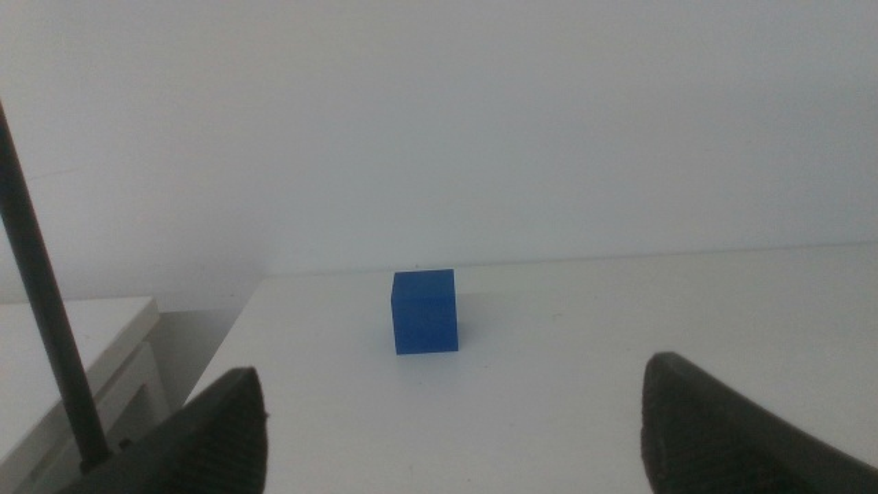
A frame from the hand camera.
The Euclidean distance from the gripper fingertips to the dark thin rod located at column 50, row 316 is 0.384 m.
